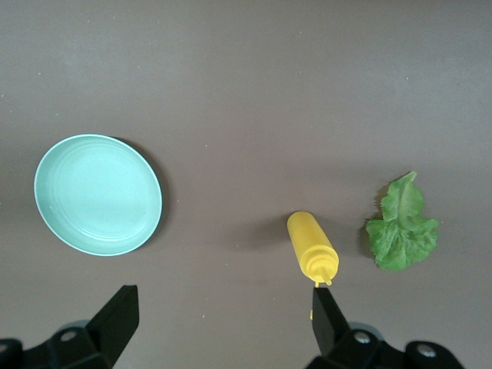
- Locate the yellow squeeze bottle in 3D relative to the camera. Output x, y, z in millimeters, where the axes are x right, y down, z forward.
= (82, 83, 353)
- Camera-frame coordinates of the green lettuce leaf (x right, y down, z forward), in millimeters?
= (257, 87, 491)
